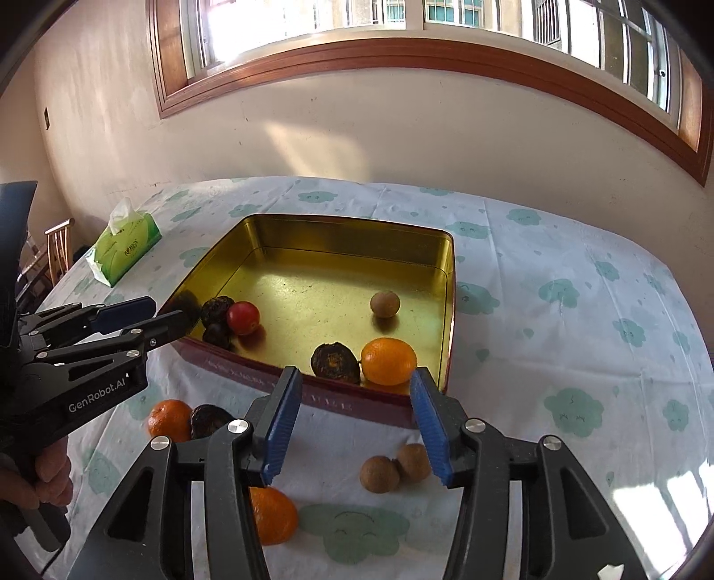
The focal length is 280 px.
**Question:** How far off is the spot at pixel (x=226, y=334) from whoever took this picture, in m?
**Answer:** ~0.227 metres

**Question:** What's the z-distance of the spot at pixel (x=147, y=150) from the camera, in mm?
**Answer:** ~680 millimetres

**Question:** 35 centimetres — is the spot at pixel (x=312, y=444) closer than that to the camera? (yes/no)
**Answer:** Yes

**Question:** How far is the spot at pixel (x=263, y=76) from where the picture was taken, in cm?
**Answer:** ~43.8 centimetres

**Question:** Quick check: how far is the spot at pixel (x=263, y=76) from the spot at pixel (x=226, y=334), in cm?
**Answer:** ~58.8 centimetres

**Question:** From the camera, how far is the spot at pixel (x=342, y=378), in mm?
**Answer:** ~187 millimetres

